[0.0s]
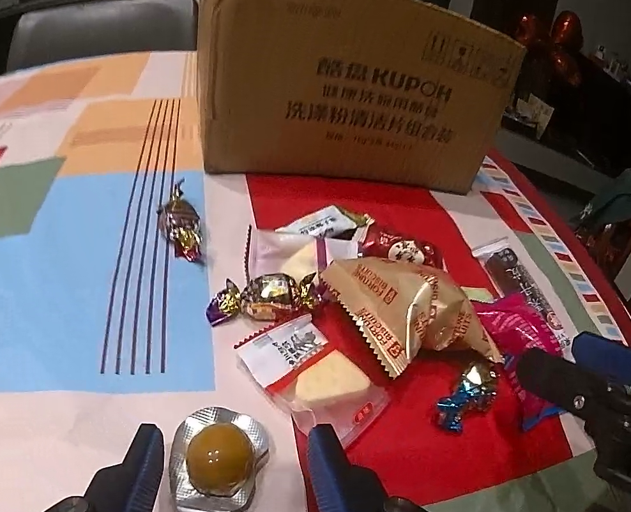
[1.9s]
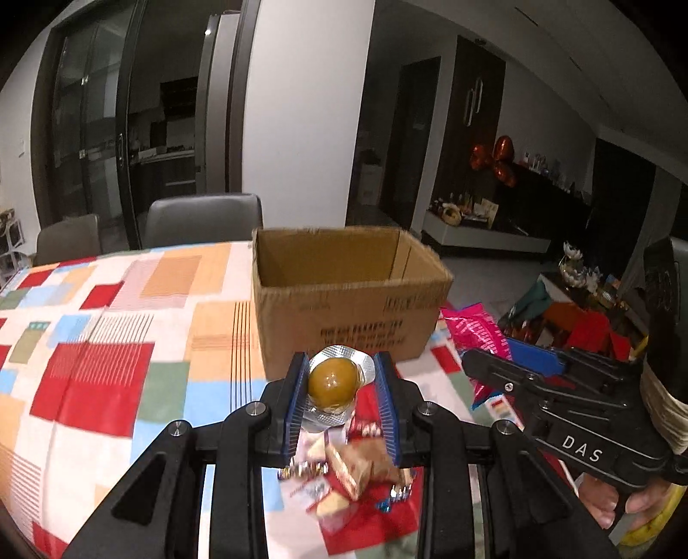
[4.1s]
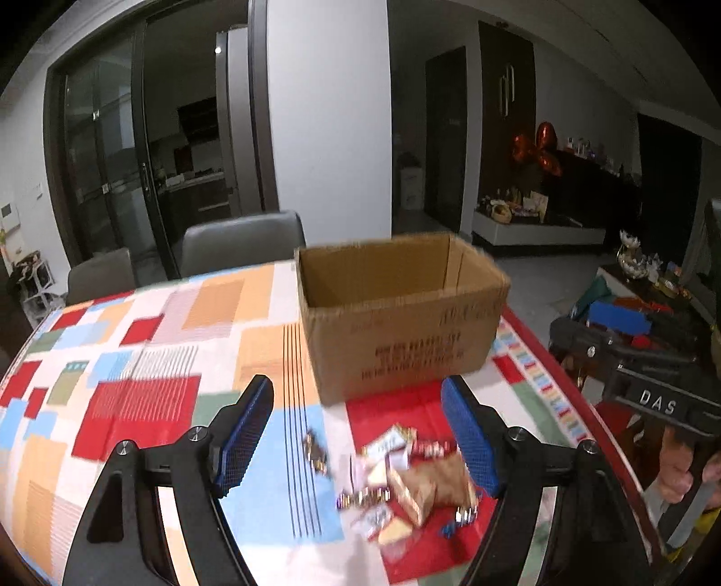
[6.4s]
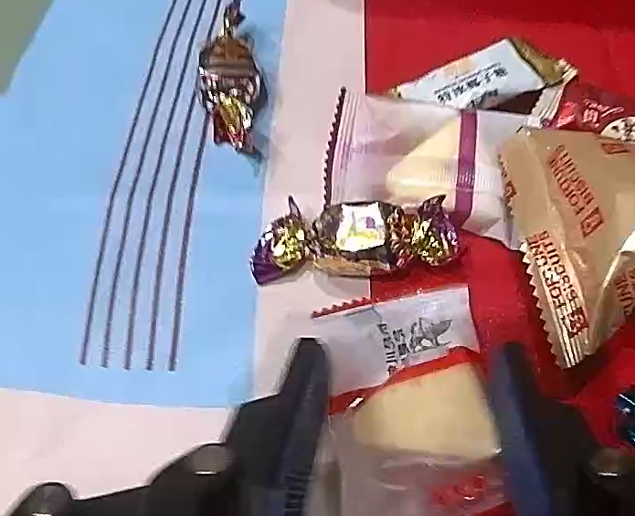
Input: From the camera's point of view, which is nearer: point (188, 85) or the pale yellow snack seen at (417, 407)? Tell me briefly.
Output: The pale yellow snack seen at (417, 407).
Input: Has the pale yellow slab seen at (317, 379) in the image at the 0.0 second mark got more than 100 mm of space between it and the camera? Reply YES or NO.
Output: YES.
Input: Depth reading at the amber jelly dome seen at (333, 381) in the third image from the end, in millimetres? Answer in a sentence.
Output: The depth is 105 mm.
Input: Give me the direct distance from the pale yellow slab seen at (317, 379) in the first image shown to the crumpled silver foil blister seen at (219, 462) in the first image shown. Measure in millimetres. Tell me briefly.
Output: Close to 55 mm.
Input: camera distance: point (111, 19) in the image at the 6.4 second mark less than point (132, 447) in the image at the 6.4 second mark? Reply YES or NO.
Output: NO.
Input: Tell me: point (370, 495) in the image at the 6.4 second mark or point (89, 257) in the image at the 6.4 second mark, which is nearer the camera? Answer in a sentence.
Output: Pretty sure it's point (370, 495) in the image at the 6.4 second mark.
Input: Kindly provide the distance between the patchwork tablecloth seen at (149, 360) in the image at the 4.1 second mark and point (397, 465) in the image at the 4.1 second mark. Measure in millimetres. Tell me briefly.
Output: About 448 mm.
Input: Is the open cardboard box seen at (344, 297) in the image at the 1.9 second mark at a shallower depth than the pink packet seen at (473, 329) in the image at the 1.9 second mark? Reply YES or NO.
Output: NO.
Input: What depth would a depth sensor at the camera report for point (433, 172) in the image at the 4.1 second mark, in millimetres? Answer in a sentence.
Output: It's 3090 mm away.
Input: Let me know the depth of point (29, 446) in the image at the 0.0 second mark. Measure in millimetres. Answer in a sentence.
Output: Point (29, 446) in the image at the 0.0 second mark sits about 107 mm away.
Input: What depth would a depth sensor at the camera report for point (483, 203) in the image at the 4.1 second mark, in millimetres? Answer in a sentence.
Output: I'd say 2208 mm.
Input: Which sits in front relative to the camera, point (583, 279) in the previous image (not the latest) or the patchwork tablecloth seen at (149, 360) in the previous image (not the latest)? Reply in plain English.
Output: The patchwork tablecloth seen at (149, 360) in the previous image (not the latest), by the look of it.
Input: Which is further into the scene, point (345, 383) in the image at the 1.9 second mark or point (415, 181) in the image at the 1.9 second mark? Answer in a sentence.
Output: It's point (415, 181) in the image at the 1.9 second mark.
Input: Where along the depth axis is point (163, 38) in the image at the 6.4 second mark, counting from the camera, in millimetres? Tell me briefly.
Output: Looks like 199 mm.
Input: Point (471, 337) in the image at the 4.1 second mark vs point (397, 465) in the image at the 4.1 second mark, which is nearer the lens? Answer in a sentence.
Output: Point (397, 465) in the image at the 4.1 second mark is closer.
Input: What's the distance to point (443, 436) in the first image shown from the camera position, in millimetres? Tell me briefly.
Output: 157 mm, roughly.
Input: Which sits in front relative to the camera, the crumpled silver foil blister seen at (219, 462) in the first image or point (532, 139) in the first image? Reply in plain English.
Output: Going with the crumpled silver foil blister seen at (219, 462) in the first image.
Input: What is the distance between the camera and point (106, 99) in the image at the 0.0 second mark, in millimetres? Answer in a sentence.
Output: It's roughly 376 mm from the lens.
